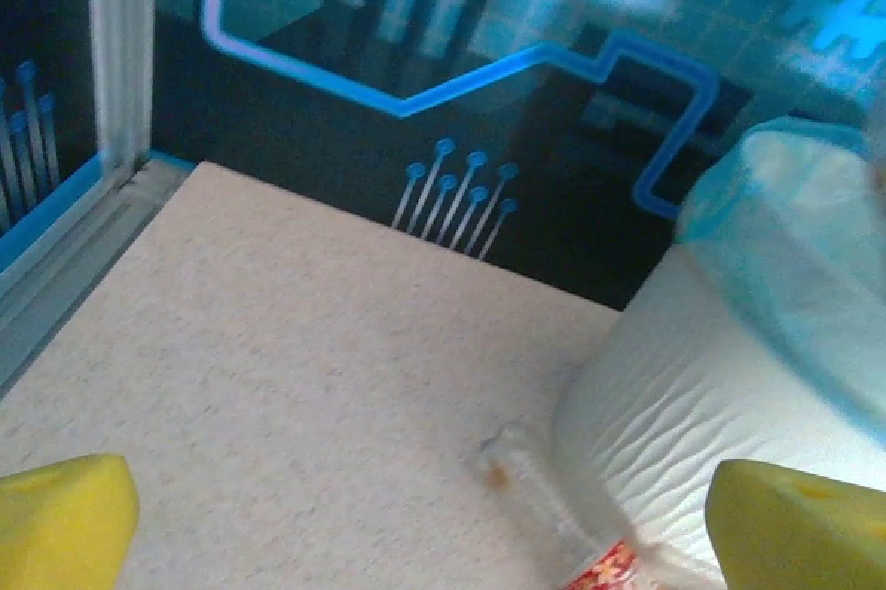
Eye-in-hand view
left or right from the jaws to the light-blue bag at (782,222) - right
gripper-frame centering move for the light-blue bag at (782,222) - 20.3cm to the right, 4.6cm down
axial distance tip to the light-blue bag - 23.6cm
